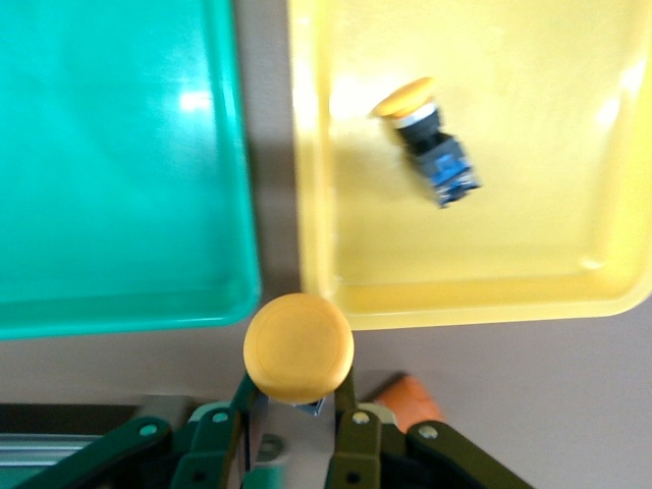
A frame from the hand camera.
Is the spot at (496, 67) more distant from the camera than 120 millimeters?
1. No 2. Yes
2.

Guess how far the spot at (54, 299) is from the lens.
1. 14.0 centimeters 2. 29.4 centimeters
2.

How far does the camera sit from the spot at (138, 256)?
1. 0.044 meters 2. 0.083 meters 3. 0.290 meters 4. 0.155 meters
3.

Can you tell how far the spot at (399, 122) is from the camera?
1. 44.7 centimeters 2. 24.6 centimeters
2.

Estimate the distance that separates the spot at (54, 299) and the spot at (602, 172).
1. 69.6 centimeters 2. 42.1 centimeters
2.

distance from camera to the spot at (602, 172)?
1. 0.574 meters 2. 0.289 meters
2.

